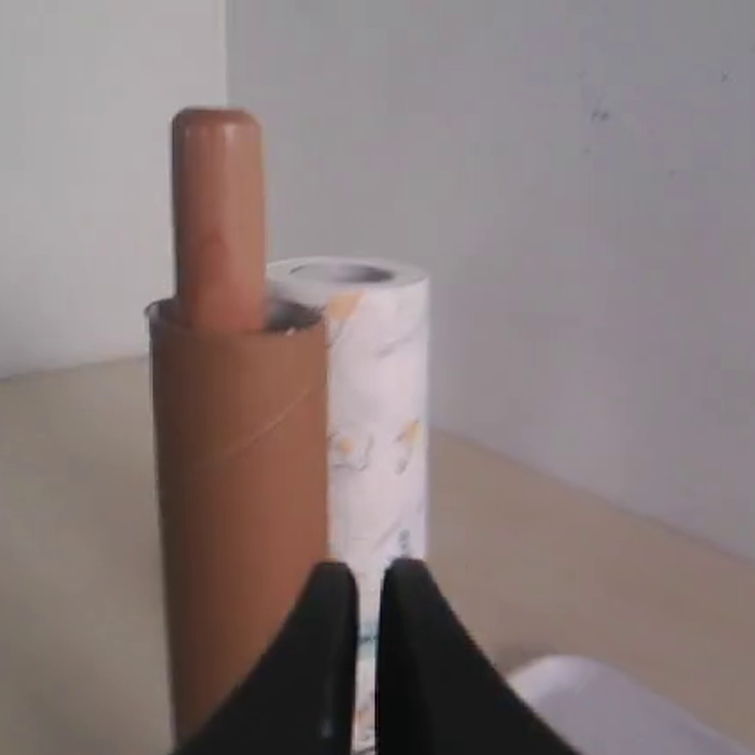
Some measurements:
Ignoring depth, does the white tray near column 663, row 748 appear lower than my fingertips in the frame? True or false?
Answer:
True.
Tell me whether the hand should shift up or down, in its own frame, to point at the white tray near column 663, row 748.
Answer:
In gripper coordinates, pointing straight at the white tray near column 663, row 748 requires the gripper to move down.
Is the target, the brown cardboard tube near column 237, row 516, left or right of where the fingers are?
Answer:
Confirmed: left.
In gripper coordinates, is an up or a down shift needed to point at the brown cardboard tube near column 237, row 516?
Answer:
It's down.
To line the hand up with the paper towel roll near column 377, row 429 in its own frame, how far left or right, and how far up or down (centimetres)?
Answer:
The gripper should go 0.4 centimetres right and 8.5 centimetres down.
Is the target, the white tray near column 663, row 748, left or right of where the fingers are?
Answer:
Confirmed: right.
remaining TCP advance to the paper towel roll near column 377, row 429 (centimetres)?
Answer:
Roughly 26.7 centimetres.
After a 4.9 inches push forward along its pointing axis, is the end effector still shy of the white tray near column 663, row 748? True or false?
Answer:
True.
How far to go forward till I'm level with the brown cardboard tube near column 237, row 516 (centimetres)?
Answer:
Around 11.2 centimetres to go.
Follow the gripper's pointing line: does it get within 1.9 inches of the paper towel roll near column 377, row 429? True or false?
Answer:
False.
